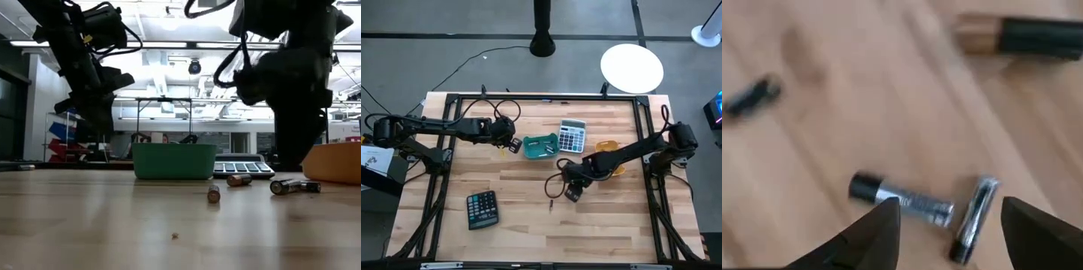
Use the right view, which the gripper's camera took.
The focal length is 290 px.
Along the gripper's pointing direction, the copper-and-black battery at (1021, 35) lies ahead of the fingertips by 0.024 metres.
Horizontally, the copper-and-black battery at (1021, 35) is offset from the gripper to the right.
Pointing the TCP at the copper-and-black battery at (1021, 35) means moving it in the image up.
